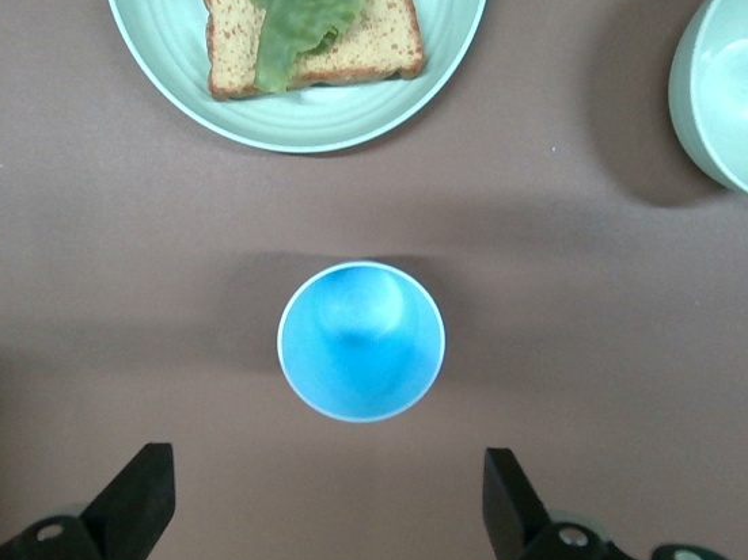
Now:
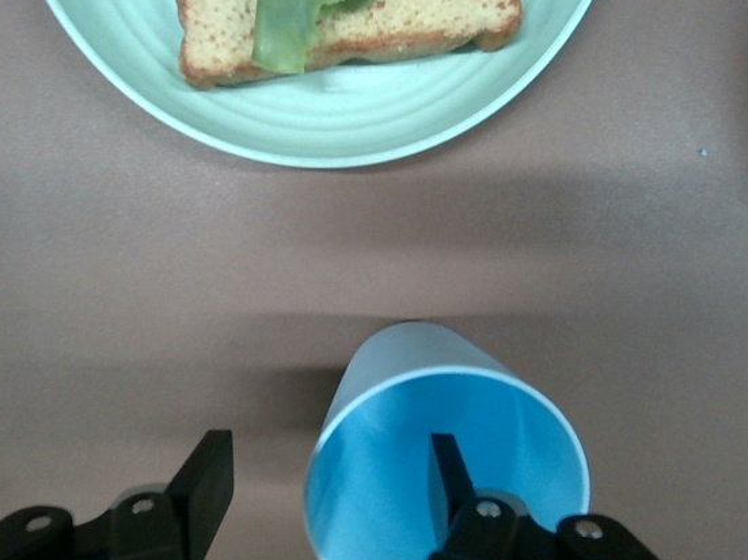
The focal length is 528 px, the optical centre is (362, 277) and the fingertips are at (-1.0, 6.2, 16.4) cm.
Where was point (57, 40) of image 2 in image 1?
[126, 65]
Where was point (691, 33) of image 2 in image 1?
[544, 70]
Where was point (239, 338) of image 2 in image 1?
[240, 269]
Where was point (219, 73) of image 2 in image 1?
[232, 91]
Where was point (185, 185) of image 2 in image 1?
[207, 163]
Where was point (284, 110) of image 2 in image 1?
[274, 115]
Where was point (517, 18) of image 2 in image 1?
[421, 60]
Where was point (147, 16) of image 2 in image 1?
[186, 53]
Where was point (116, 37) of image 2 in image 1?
[166, 65]
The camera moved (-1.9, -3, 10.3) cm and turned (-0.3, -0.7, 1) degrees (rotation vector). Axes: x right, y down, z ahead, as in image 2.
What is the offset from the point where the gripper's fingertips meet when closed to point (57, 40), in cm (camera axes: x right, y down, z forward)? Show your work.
Same point in image 1: (126, 65)
Lens distortion: small
With the camera's turn undone = (126, 65) rotated by (0.3, 0.7, -1) degrees = (130, 67)
Parallax in x = 130 - 57 = 73 px
Pixels from centre = 130 - 362 = -232 px
Depth = (focal length * move right - pixels from centre * move ahead) / parallax = (528 * (-1.9) - (-232) * 10.3) / 73 = (-1003.2 - (-2389.6)) / 73 = 1386.4 / 73 = 19.0 cm
Right of the camera ≈ -11.1 cm
Down from the camera ≈ -8.7 cm
From the fingertips = (right, down, depth) - fingertips = (-11.1, -8.7, 19.0) - (-1.0, 6.2, 16.4) = (-10.1, -14.9, 2.6) cm
Would the fingertips close on that exact spot? no
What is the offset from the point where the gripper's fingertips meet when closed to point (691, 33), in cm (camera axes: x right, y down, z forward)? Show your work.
Same point in image 1: (544, 70)
Lens distortion: small
With the camera's turn undone = (544, 70) rotated by (0.3, 0.7, -1) degrees = (548, 63)
Parallax in x = 548 - 691 = -143 px
Pixels from centre = 548 - 362 = 186 px
Depth = (focal length * move right - pixels from centre * move ahead) / parallax = (528 * (-1.9) - 186 * 10.3) / (-143) = (-1003.2 - 1915.8) / (-143) = -2919 / (-143) = 20.4 cm
Right of the camera ≈ 12.9 cm
Down from the camera ≈ -9.6 cm
From the fingertips = (right, down, depth) - fingertips = (12.9, -9.6, 20.4) - (-1.0, 6.2, 16.4) = (13.9, -15.8, 4.0) cm
Would the fingertips close on that exact spot? no
